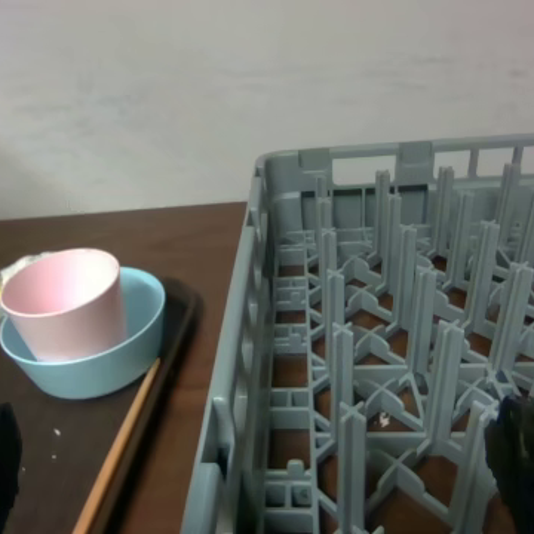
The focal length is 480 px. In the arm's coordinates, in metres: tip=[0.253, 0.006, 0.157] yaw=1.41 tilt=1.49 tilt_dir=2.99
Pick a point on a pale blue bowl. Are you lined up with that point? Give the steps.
Pale blue bowl: pixel (95, 362)
Going straight down, the gripper lands: below the picture
Gap right in the picture ~ -0.112 m
Gap up in the picture ~ 0.169 m
Picture right, in the arm's axes = (cos(yaw), sin(yaw)) = (cos(1.41), sin(1.41)) = (0.160, 0.987)
Picture up, in the arm's axes = (-sin(yaw), cos(yaw)) = (-0.987, 0.160)
Move = gap right * picture right + gap up * picture up = -0.112 * (0.160, 0.987) + 0.169 * (-0.987, 0.160) = (-0.185, -0.084) m
Goal = tip + move = (0.253, 0.006) + (-0.185, -0.084) = (0.068, -0.078) m
Distance to move = sqrt((-0.185)**2 + (-0.084)**2) = 0.203 m
Lined up (within 0.02 m)? 0.203 >= 0.02, so no
